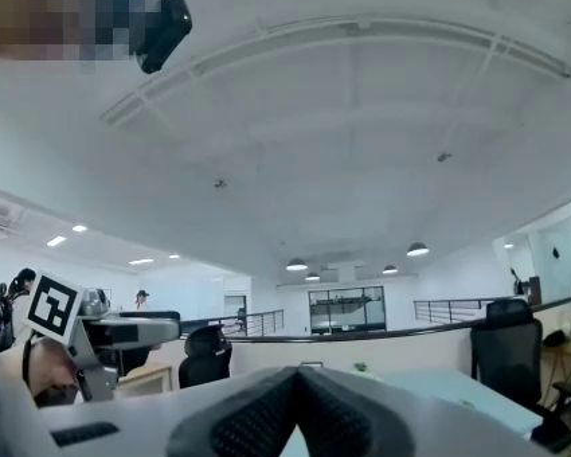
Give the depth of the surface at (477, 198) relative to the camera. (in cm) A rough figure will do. 318 centimetres.
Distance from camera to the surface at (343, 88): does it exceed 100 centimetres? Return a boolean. True
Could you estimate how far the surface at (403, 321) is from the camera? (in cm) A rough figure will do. 602 centimetres.
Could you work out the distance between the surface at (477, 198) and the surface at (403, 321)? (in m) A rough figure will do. 4.91 metres.
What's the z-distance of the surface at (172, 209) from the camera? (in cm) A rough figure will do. 323 centimetres.
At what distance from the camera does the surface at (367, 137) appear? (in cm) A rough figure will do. 290 centimetres.
